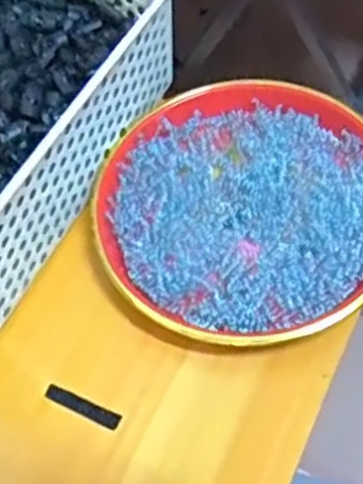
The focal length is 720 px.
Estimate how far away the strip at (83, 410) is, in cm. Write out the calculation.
Edge pixels: (46, 390), (119, 425)
True span ≈ 5.2 cm
Span in pixels = √((119 - 46)² + (425 - 390)²) = 81 px
Distance = focal length × true span / span in pixels = 720 × 5.2 / 81 = 46.2 cm
